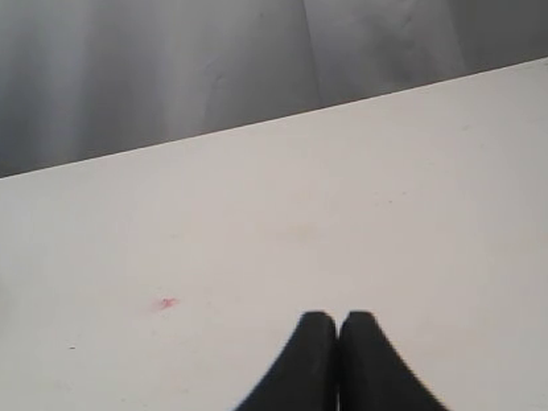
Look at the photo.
Question: Under 100 centimeters from the camera, pixel 135,301?
Answer: Yes

Question: How far is pixel 291,227 from me, looking through this camera?
Answer: ~50.9 centimeters

Question: What distance separates pixel 206,181 from the camera?
Answer: ~61.8 centimeters

Question: Checking: how far is pixel 226,409 from my camera right now?
Answer: ~37.3 centimeters

Question: What's the distance between pixel 206,181 and pixel 291,227?
Answer: ~13.9 centimeters

Question: What's the distance to pixel 391,83 from the camera position?
Answer: ~79.6 centimeters

Question: Report the depth value at pixel 139,40.
Answer: ~82.8 centimeters

Question: If I'm looking through this camera, how far away is pixel 247,257?
Answer: ~49.4 centimeters

